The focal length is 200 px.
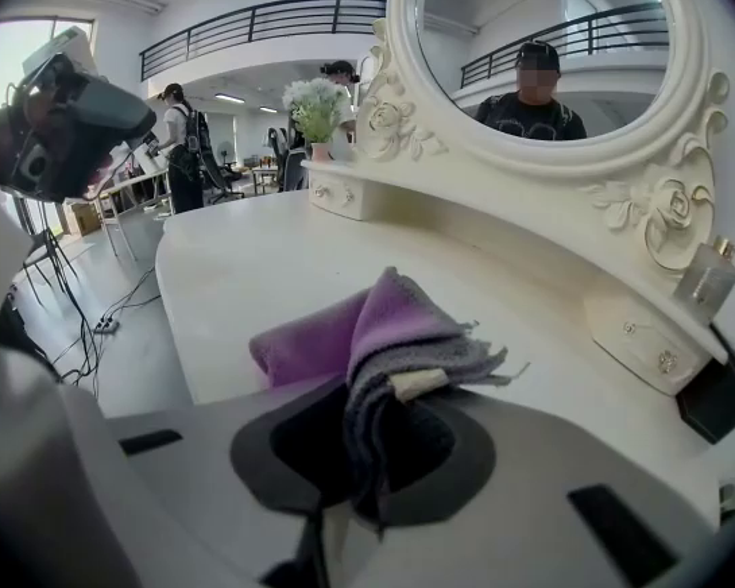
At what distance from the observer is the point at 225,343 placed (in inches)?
5.25

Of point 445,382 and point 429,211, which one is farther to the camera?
point 429,211

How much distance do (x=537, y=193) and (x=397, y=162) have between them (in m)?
0.263

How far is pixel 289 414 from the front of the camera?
2.56 inches

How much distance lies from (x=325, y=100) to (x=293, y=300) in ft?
1.642

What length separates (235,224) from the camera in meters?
0.301

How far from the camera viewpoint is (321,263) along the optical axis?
0.761ft

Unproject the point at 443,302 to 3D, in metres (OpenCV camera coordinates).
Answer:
(0.077, 0.010, 0.202)

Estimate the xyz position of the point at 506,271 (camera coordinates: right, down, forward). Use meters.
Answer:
(0.207, -0.030, 0.269)

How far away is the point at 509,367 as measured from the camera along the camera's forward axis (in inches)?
5.79

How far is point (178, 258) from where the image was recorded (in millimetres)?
208

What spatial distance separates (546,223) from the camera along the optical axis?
0.231 m

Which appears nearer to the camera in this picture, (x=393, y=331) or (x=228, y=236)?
(x=393, y=331)

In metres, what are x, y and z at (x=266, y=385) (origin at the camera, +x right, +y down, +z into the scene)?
(-0.067, 0.061, 0.123)

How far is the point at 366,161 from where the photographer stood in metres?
0.399

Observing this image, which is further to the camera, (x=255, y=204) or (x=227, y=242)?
(x=255, y=204)

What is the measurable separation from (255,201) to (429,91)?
43.1cm

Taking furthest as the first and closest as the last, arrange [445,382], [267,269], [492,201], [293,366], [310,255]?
[492,201], [310,255], [267,269], [293,366], [445,382]

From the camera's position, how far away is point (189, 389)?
10.1 centimetres

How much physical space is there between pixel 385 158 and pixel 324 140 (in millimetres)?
171

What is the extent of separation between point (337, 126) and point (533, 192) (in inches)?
18.18

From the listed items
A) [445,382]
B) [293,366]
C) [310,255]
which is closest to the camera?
[445,382]

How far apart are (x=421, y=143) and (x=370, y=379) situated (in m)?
0.397
